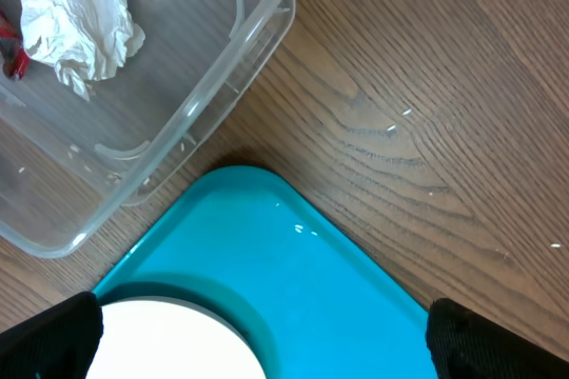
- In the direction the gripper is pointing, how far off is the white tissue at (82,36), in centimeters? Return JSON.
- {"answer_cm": 13.4}
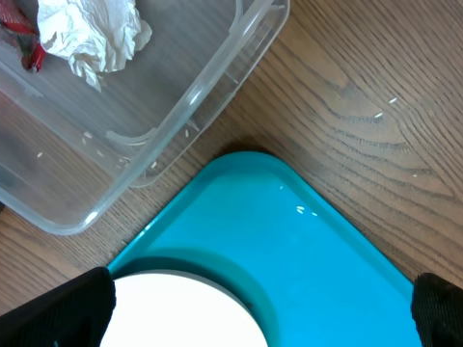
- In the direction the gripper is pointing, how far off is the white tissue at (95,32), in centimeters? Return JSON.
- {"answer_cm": 13.4}
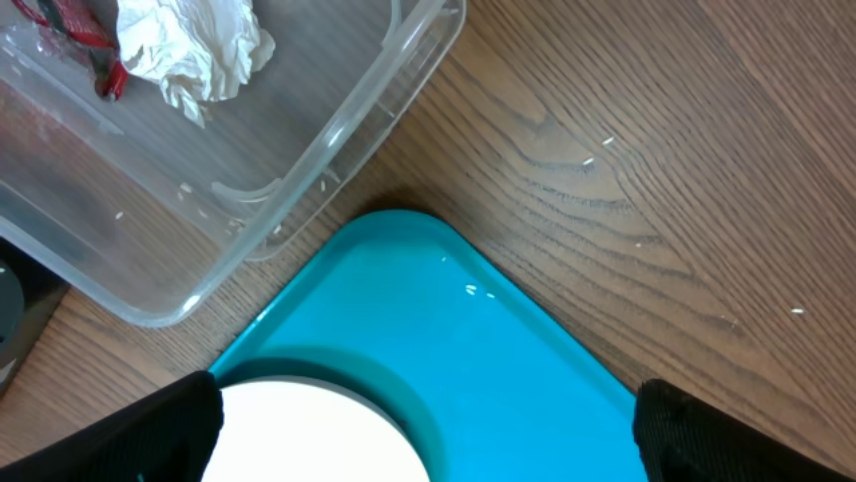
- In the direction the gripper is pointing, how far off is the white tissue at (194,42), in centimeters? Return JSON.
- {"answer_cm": 13.4}
